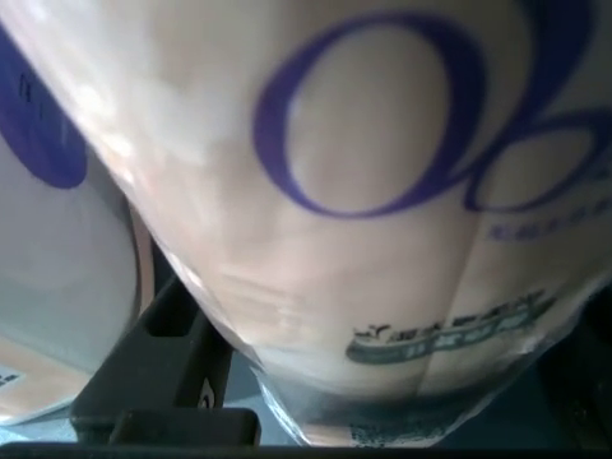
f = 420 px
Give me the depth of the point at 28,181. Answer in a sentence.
From the lens, the point at 28,181 is about 0.119 m away.
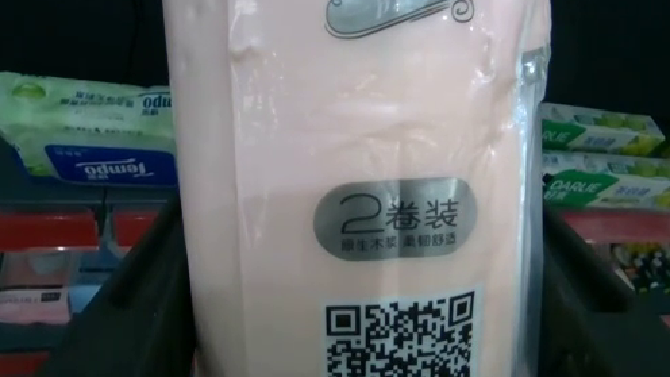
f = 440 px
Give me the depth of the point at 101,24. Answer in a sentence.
From the lens, the point at 101,24 is about 0.526 m away.
